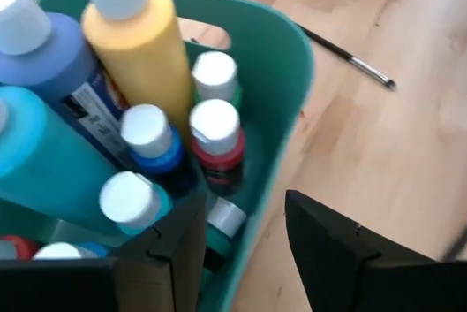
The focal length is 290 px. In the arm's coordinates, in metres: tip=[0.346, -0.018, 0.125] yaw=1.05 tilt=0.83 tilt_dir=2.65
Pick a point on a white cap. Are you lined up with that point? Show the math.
White cap: pixel (8, 17)
Going straight down, the gripper lands at: (243, 236)
Error right in the image ≈ -0.098 m
Error up in the image ≈ 0.072 m
Image right, in the arm's axes = (cos(yaw), sin(yaw)) = (cos(1.05), sin(1.05)) = (0.498, 0.867)
Image up, in the arm's axes = (-sin(yaw), cos(yaw)) = (-0.867, 0.498)
Move = error right × image right + error up × image up = -0.098 × (0.498, 0.867) + 0.072 × (-0.867, 0.498) = (-0.111, -0.049) m
Goal = tip + move = (0.346, -0.018) + (-0.111, -0.049) = (0.235, -0.067) m
Length of the move = √((-0.111)² + (-0.049)²) = 0.121 m
Lined up (within 0.02 m)? 0.121 ≥ 0.02, so no
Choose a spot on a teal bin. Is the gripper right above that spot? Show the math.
Teal bin: pixel (270, 49)
Going straight down, the gripper lands at: (243, 236)
Error right in the image ≈ 0.020 m
Error up in the image ≈ 0.110 m
Image right, in the arm's axes = (cos(yaw), sin(yaw)) = (cos(1.05), sin(1.05)) = (0.498, 0.867)
Image up, in the arm's axes = (-sin(yaw), cos(yaw)) = (-0.867, 0.498)
Move = error right × image right + error up × image up = 0.020 × (0.498, 0.867) + 0.110 × (-0.867, 0.498) = (-0.085, 0.072) m
Goal = tip + move = (0.346, -0.018) + (-0.085, 0.072) = (0.261, 0.054) m
Length of the move = √((-0.085)² + 0.072²) = 0.111 m
Lined up (within 0.02 m)? 0.111 ≥ 0.02, so no
